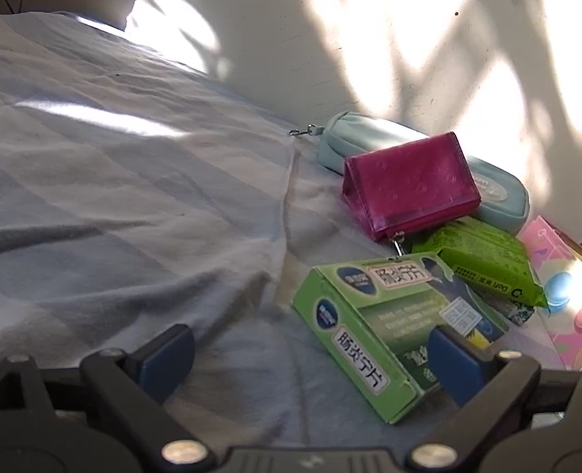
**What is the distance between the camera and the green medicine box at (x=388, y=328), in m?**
0.183 metres

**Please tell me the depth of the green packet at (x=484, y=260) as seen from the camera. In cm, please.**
30.3 centimetres

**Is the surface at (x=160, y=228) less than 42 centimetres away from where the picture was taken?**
yes

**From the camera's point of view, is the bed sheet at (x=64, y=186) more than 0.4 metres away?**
no

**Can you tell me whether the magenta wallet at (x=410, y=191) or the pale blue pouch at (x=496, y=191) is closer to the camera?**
the magenta wallet

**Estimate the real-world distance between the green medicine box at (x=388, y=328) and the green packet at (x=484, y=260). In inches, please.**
6.4 inches

